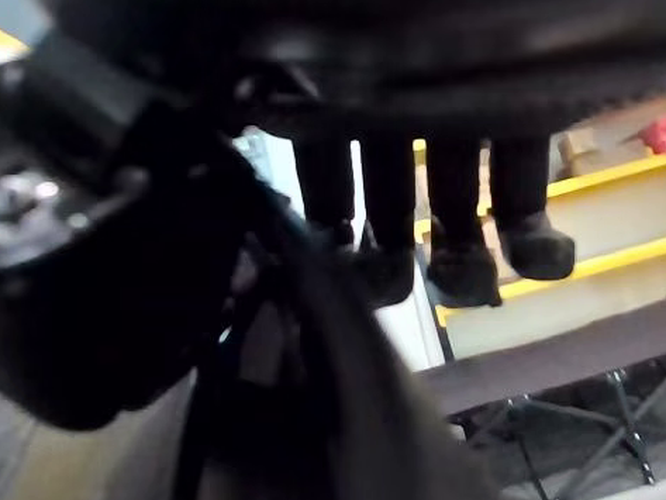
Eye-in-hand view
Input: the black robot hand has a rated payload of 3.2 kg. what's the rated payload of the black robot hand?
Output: its rated payload is 3.2 kg.
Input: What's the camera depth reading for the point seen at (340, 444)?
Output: 6.1 cm.
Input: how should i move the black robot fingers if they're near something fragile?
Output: slowly, with a light grip
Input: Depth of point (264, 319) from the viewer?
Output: 8.0 cm.
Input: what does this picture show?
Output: a blurry close-up of a black robot hand with its fingers pointing down, in front of pale shelves or bins with yellow edges.
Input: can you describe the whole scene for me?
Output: dark, blurry robot hand parts fill the top and left of the view, with four black fingers hanging down near the middle. behind them are pale panels with yellow edges, and a dark surface with thin metal supports is at the lower right.
